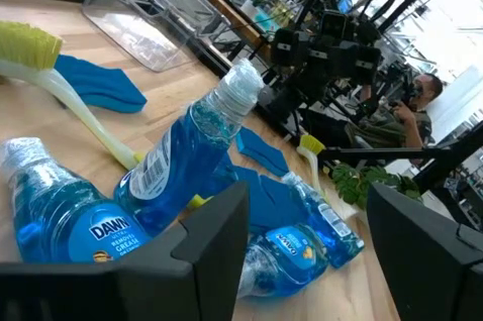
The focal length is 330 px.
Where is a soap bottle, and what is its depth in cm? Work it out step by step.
Location: (156, 189)
Endpoints: (134, 214), (260, 79)
Apparent span = √((260 - 134)² + (214 - 79)²) = 185 px
Real span ≈ 14.5 cm
Distance = focal length · real span / apparent span = 330 · 14.5 / 185 = 25.9 cm
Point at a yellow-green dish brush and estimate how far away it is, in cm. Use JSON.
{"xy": [18, 49], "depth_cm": 28.6}
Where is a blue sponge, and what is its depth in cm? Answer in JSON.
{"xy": [106, 90], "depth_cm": 38.2}
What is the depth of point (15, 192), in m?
0.213
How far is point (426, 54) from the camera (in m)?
4.409
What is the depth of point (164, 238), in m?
0.066
